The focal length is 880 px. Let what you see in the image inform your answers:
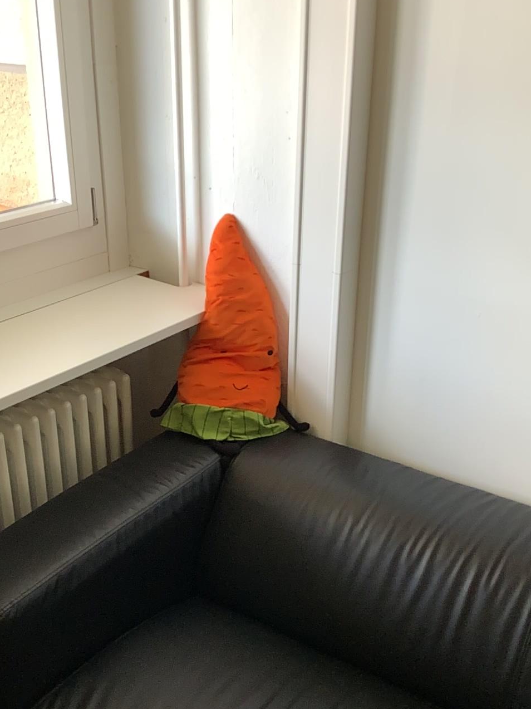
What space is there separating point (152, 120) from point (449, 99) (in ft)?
2.35

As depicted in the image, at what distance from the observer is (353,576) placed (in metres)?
1.71

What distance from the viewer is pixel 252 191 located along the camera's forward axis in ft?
6.50

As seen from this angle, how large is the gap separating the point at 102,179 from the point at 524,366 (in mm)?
1120

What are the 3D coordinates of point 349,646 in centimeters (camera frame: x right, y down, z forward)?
(16, 57, 171)

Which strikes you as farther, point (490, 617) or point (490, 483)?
point (490, 483)

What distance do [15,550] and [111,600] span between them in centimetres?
25

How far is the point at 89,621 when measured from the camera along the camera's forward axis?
5.55ft

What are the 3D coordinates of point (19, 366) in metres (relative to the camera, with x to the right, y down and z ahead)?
(-0.48, 0.02, 1.69)

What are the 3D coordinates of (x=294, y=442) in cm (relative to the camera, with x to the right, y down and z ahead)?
(7, 20, 202)

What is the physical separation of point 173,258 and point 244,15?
0.56 metres

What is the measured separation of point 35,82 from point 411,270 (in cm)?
96

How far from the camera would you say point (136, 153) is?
2171 millimetres

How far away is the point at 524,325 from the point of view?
1709 millimetres

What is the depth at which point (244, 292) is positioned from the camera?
1.97m

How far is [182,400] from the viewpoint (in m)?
1.98

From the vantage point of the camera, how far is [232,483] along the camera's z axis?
1.88m

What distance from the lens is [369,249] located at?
6.17ft

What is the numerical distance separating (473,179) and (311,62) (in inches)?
15.1
